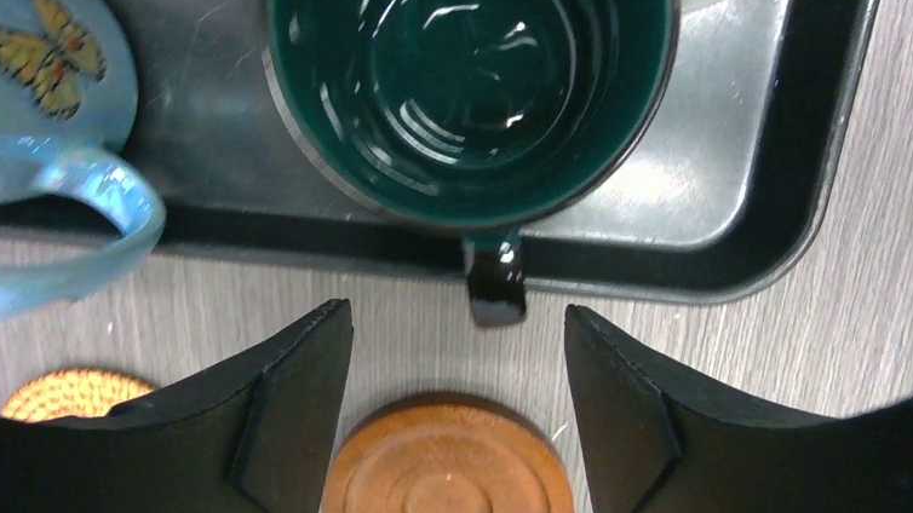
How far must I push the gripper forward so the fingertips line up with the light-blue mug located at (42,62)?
54 millimeters
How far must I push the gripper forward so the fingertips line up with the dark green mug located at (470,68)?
85 millimeters
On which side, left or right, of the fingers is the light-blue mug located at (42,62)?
Left
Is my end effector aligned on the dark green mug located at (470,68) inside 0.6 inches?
No
